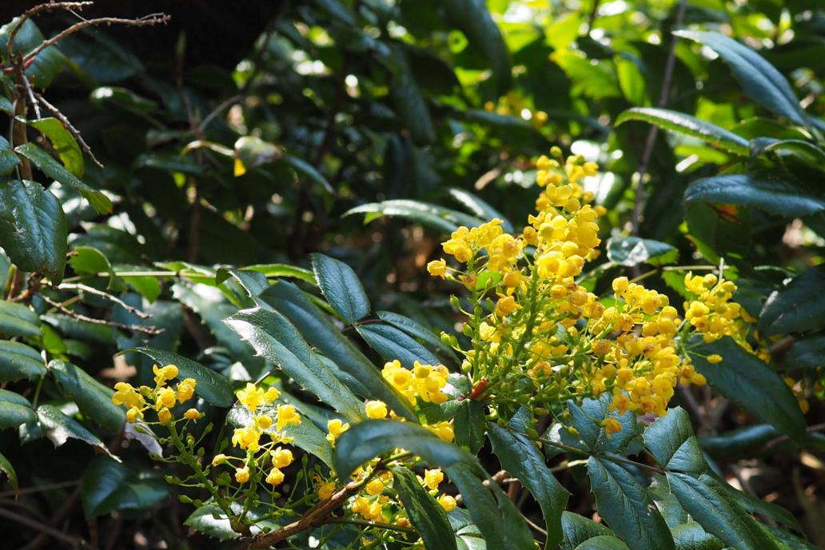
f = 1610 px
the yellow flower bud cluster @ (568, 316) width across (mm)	106
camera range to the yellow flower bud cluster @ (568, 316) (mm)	576
